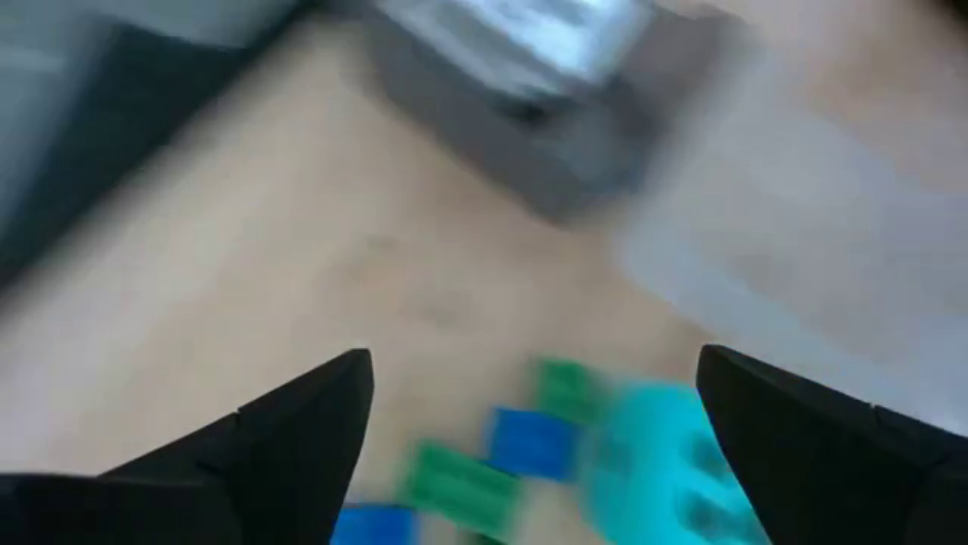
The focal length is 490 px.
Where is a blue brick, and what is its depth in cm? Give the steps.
Pixel: (533, 438)
Edges: (490, 438), (576, 450)
Apparent size = √((576 − 490)² + (450 − 438)²) = 87 px
True size ≈ 4.9 cm
Distance from the camera = focal length × true size ÷ apparent size = 490 × 4.9 ÷ 87 = 27.6 cm
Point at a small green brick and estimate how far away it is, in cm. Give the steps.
Pixel: (456, 486)
Edges: (410, 469), (513, 511)
Apparent size = √((513 − 410)² + (511 − 469)²) = 111 px
True size ≈ 6.0 cm
Distance from the camera = focal length × true size ÷ apparent size = 490 × 6.0 ÷ 111 = 26.5 cm
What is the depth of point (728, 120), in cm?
35.3
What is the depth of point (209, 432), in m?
0.068
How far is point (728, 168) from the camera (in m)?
0.344
